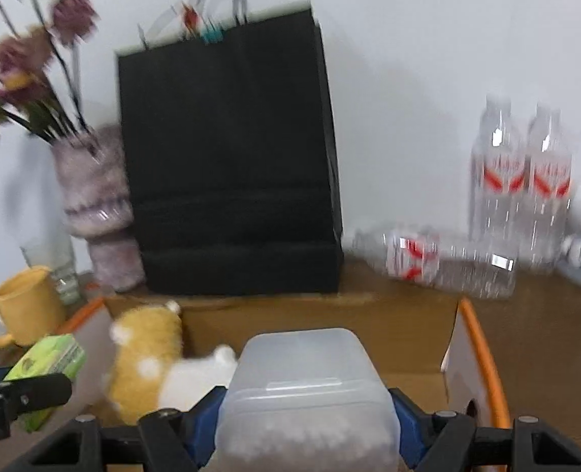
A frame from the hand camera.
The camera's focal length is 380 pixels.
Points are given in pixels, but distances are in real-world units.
Input: The spot at (550, 57) is how far from the spot at (569, 368)?
Output: Somewhere around 39.2 centimeters.
Input: Please tell me the depth of the spot at (550, 57) as seen from the camera.
Output: Somewhere near 37.5 centimeters.
Input: So is the spot at (569, 368) further from the camera than 20 centimeters, would you say?
Output: Yes.
Input: From where the camera stands, is the spot at (367, 257) or the spot at (444, 447) closer?
Output: The spot at (444, 447), I think.
Input: Now determine: the spot at (436, 116) or the spot at (317, 420), which is farther from the camera?
Output: That's the spot at (436, 116).
